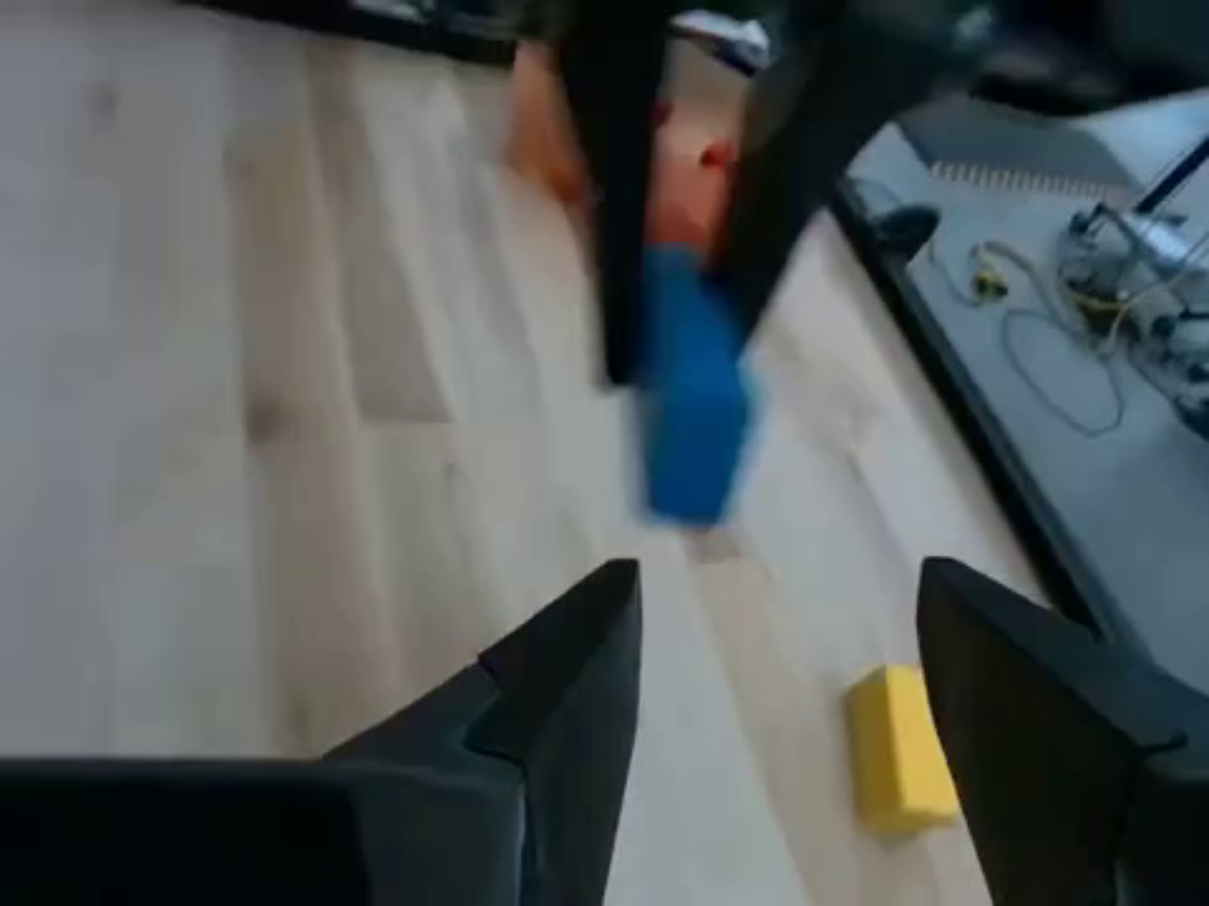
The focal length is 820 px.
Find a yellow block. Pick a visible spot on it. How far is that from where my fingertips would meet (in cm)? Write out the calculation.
Where the fingertips would meet: pixel (783, 597), depth ≈ 10.9 cm
Yellow block: pixel (905, 801), depth ≈ 32.1 cm
Ahead = object depth - fingertip depth = 32.1 - 10.9 = 21.2 cm
Right of the fingertips ≈ 6.9 cm
Down from the fingertips ≈ 11.8 cm
Distance = √(ahead² + right² + down²) = √(21.2² + 6.9² + 11.8²) = 25.2 cm
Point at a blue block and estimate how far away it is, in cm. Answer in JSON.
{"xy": [693, 376], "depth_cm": 12.4}
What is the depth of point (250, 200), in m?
0.392
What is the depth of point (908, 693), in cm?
35.4
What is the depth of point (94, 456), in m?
0.292
